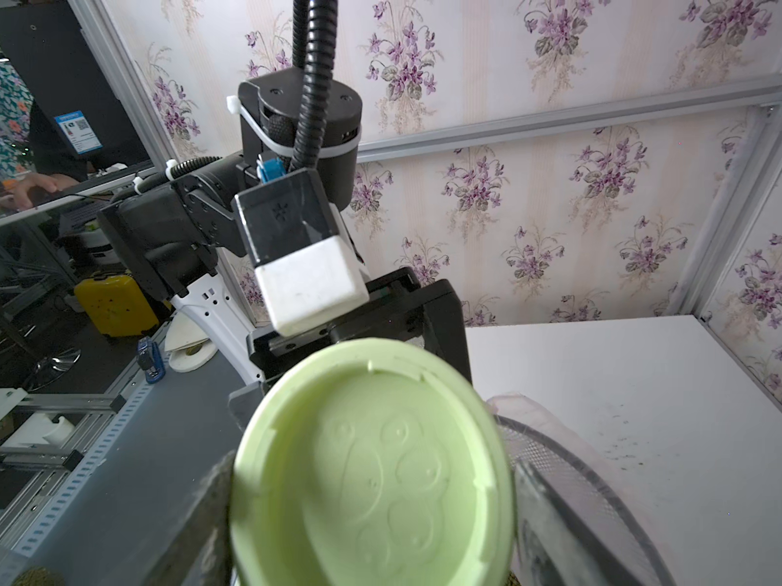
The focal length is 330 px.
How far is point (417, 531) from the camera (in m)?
0.086
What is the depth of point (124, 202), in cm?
35.4
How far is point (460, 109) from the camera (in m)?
0.550
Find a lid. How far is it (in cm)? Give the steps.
Location: (372, 487)
Endpoints: (235, 462), (507, 462)
Apparent size = 507 - 235 = 272 px
Real size ≈ 6.7 cm
Distance = focal length * real size / apparent size = 330 * 6.7 / 272 = 8.1 cm
